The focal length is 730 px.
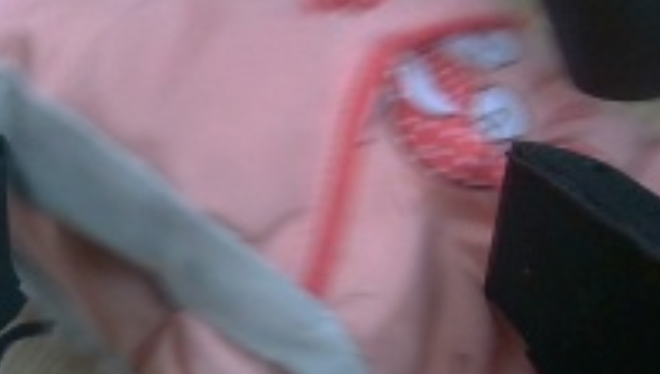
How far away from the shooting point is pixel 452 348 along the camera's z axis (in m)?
0.09

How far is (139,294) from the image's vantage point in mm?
96

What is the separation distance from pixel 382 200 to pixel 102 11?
0.169 ft

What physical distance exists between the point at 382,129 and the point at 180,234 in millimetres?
37

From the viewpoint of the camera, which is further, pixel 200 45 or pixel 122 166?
pixel 200 45

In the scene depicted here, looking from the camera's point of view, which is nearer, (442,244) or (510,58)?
(442,244)

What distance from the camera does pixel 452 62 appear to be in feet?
0.39

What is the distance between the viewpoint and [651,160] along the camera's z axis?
11.8cm

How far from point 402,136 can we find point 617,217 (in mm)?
38

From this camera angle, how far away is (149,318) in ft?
0.32

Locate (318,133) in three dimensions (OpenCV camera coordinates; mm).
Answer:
(-2, -8, 104)

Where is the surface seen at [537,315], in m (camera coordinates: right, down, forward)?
(0.023, 0.015, 0.090)

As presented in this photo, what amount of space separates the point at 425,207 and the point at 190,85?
37 mm

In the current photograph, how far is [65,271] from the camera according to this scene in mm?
100

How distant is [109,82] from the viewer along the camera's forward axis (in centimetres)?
9.2

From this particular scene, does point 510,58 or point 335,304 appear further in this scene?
point 510,58

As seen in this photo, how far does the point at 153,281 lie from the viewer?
9.5 centimetres

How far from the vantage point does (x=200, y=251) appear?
0.285 feet

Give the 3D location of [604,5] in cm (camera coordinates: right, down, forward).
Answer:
(3.5, -2.4, 10.4)

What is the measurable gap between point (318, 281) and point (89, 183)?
32 millimetres
